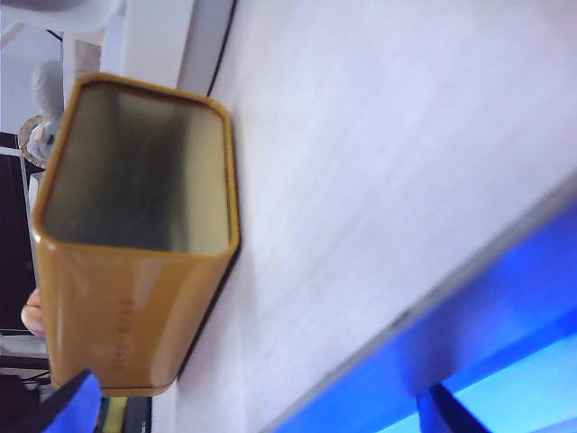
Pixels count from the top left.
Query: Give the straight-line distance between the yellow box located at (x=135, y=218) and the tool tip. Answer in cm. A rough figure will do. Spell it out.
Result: Six centimetres
